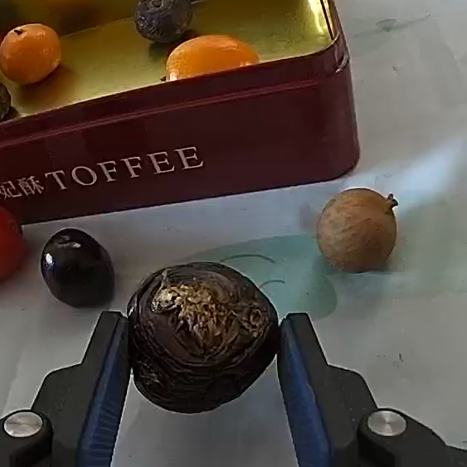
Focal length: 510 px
the dark wrinkled fruit-the longan closer to camera	the dark wrinkled fruit
